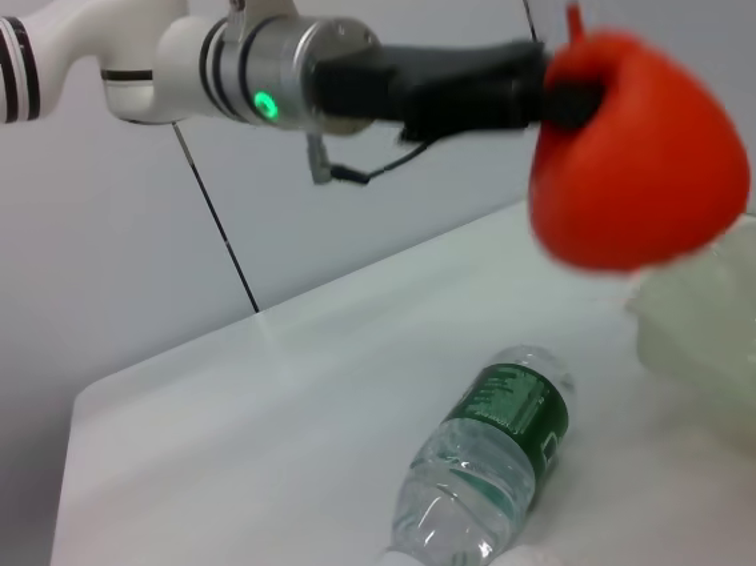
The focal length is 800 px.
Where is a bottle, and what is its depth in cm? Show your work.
Location: (470, 486)
Endpoints: (417, 454), (528, 506)
Size in pixels = √((528 − 417)² + (506 − 454)²) = 123 px
Physical size ≈ 6.0 cm
Distance = focal length × physical size / size in pixels = 800 × 6.0 / 123 = 39.0 cm
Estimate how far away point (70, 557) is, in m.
0.53
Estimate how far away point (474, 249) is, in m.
0.84
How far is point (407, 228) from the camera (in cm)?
91.5
